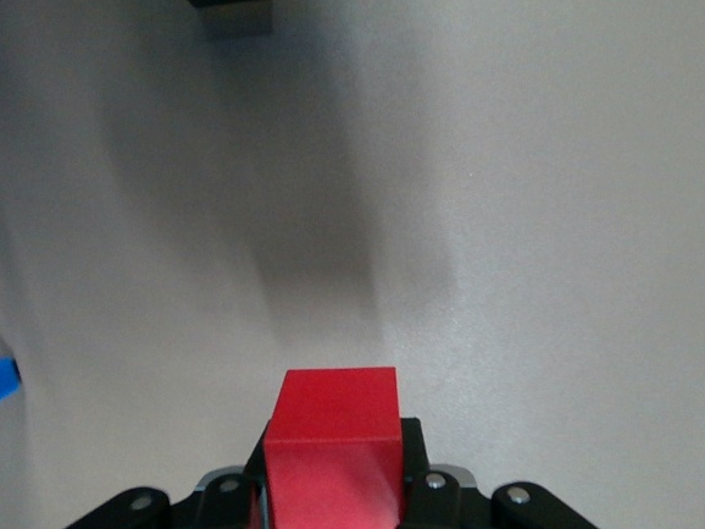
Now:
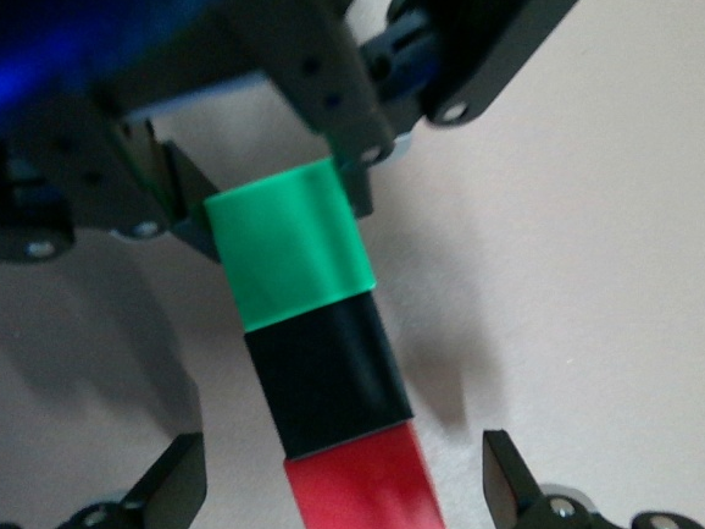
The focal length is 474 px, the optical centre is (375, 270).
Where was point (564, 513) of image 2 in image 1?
on the gripper
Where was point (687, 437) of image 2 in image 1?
[555, 63]
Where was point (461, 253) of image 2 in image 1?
out of view
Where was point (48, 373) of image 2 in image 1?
out of view
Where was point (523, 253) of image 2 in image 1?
out of view
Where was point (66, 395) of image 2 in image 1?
out of view
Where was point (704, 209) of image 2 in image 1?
out of view
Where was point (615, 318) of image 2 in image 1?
out of view
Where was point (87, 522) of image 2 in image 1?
on the gripper
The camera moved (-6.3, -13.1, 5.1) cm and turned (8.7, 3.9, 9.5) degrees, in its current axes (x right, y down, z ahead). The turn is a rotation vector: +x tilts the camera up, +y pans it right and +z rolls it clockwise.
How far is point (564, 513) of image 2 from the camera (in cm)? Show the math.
Same point in image 1: it moves with the camera, so can't triangulate
Depth by eye ≈ 10.1 cm
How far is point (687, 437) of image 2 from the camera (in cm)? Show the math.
Same point in image 1: (555, 63)
Lens distortion: small
Corrected for the turn = (555, 63) rotated by (-8.7, -3.9, -9.5) degrees = (482, 125)
Parallax in y = 125 - 437 = -312 px
Pixels from centre = 125 - 270 = -145 px
Depth = (focal length · move down - pixels from centre · move ahead) / parallax = (474 · (-13.1) - (-145) · 5.1) / (-312) = (-6209.4 - (-739.5)) / (-312) = -5469.9 / (-312) = 17.5 cm
